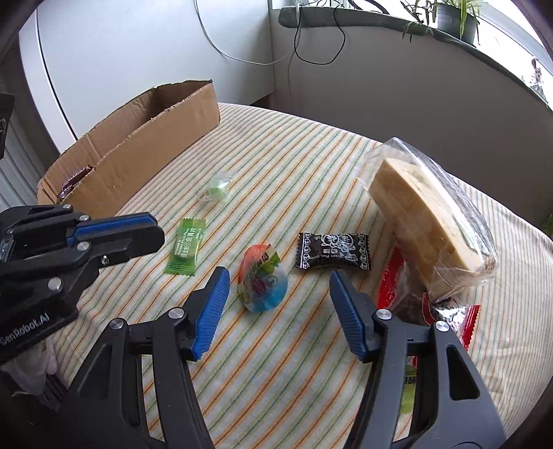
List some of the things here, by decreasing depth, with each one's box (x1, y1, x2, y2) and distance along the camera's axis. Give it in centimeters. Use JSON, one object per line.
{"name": "green candy packet", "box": [165, 218, 206, 276], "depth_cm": 16.1}
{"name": "cardboard box", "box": [37, 80, 220, 218], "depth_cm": 15.8}
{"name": "black candy packet", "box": [296, 233, 371, 270], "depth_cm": 13.5}
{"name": "red snack packet", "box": [377, 247, 480, 350], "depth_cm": 10.3}
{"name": "plastic-wrapped bread", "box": [359, 139, 497, 301], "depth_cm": 8.9}

